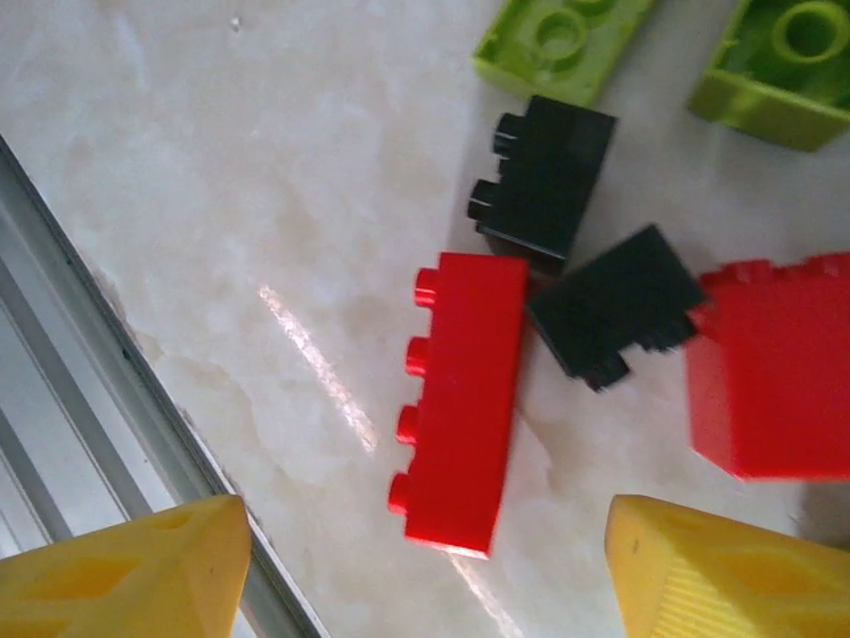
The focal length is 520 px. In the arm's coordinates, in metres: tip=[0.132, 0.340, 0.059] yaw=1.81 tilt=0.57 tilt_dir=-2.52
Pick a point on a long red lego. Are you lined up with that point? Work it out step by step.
Long red lego: at (458, 399)
Where the gripper would land: (448, 496)
Gap right in the picture ≈ 0.002 m
Gap up in the picture ≈ 0.021 m
Picture right, in the arm's axes = (cos(yaw), sin(yaw)) = (cos(1.81), sin(1.81)) = (-0.237, 0.972)
Picture up, in the arm's axes = (-sin(yaw), cos(yaw)) = (-0.972, -0.237)
Move = gap right × picture right + gap up × picture up = 0.002 × (-0.237, 0.972) + 0.021 × (-0.972, -0.237) = (-0.021, -0.003) m
Target = tip + move = (0.132, 0.340) + (-0.021, -0.003) = (0.111, 0.337) m
Distance to move = √((-0.021)² + (-0.003)²) = 0.021 m
Lined up (within 0.02 m)? 0.021 ≥ 0.02, so no
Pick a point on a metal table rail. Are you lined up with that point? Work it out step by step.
Metal table rail: at (79, 344)
Where the gripper would land: (448, 496)
Gap right in the picture ≈ -0.128 m
Gap up in the picture ≈ 0.035 m
Picture right, in the arm's axes = (cos(yaw), sin(yaw)) = (cos(1.81), sin(1.81)) = (-0.237, 0.972)
Picture up, in the arm's axes = (-sin(yaw), cos(yaw)) = (-0.972, -0.237)
Move = gap right × picture right + gap up × picture up = -0.128 × (-0.237, 0.972) + 0.035 × (-0.972, -0.237) = (-0.004, -0.133) m
Target = tip + move = (0.132, 0.340) + (-0.004, -0.133) = (0.128, 0.207) m
Distance to move = √((-0.004)² + (-0.133)²) = 0.133 m
Lined up (within 0.02 m)? 0.133 ≥ 0.02, so no
